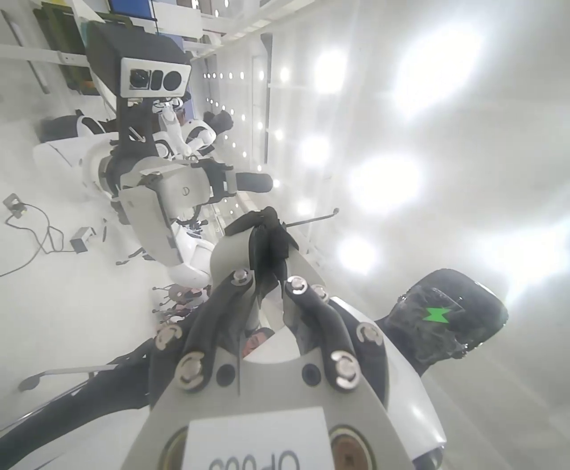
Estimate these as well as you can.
Now determine: point (403, 103) or point (199, 178), which is farther from the camera?

Given point (403, 103) and point (199, 178), the farther one from the lens is point (403, 103).

How far does point (492, 415) lie from the point of view of this shot?

Point (492, 415) is at a depth of 3.47 m.

what's the real distance point (202, 263) to point (492, 415)

A string stretched from point (202, 263) to point (492, 415) would measure 5.87 m.

Is point (204, 348) nearer the camera than point (270, 71), or is it the reverse?

Looking at point (204, 348) and point (270, 71), what sits nearer the lens is point (204, 348).

How far away from the viewer does point (85, 358) sit?

The camera is separated from point (85, 358) by 1.55 m.

In three-dimensional space, how far apart are point (85, 358) and point (204, 348)?

Straight-line distance, point (85, 358) to point (204, 348): 2.28 m.

How far apart, point to point, are point (403, 103) and point (270, 71)?

The straight-line distance between point (403, 103) and point (270, 71) is 4.08 m.

Is point (202, 263) less than 1 m from the camera? True or false?

True.

